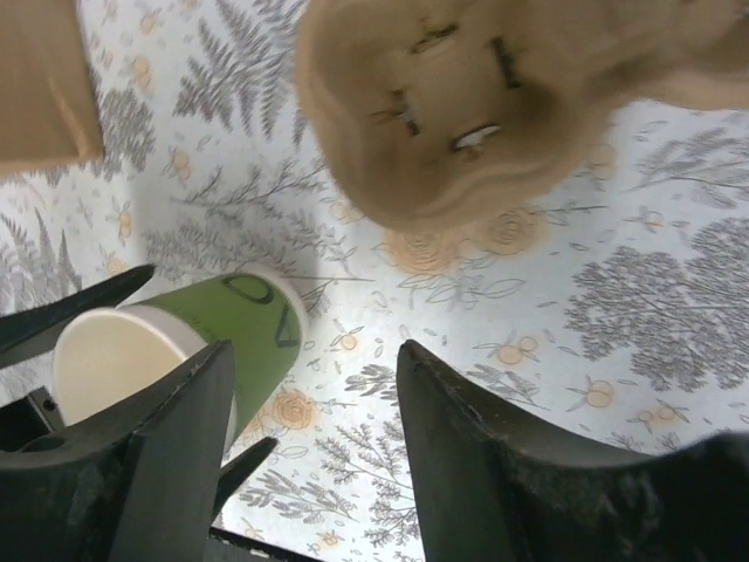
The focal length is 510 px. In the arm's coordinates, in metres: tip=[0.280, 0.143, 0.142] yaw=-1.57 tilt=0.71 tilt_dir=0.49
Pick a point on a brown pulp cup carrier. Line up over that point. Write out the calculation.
Brown pulp cup carrier: pixel (461, 93)
Spot straight below the gripper: (412, 258)
Offset right in the image ≈ 0.024 m
Offset up in the image ≈ 0.081 m
Image right, in the arm's axes = (cos(yaw), sin(yaw)) = (cos(-1.57), sin(-1.57)) = (0.001, -1.000)
Image up, in the arm's axes = (-sin(yaw), cos(yaw)) = (1.000, 0.001)
Move = offset right · image right + offset up · image up = 0.024 · (0.001, -1.000) + 0.081 · (1.000, 0.001) = (0.081, -0.024) m
New position = tip + move = (0.280, 0.143) + (0.081, -0.024) = (0.361, 0.119) m
Distance to move = √(0.081² + (-0.024)²) = 0.084 m
Lined up before the move (within 0.02 m)? 0.084 ≥ 0.02, so no
